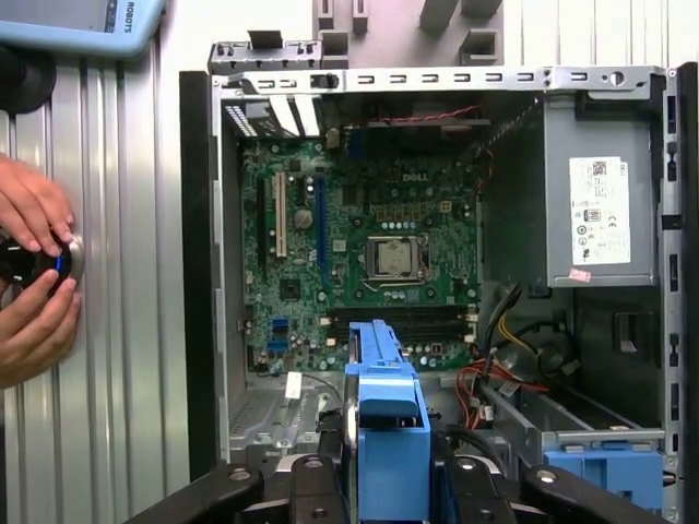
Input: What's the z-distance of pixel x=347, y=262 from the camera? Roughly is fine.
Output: 46 centimetres
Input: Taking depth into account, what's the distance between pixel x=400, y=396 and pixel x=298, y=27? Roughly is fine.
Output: 46 centimetres
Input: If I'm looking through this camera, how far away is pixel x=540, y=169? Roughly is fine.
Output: 32 centimetres
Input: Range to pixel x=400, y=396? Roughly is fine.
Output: 13 centimetres
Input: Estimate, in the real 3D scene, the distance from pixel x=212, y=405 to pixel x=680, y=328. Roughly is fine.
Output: 33 centimetres
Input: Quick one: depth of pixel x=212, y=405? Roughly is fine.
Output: 30 centimetres
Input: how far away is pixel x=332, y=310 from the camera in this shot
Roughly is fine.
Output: 45 centimetres
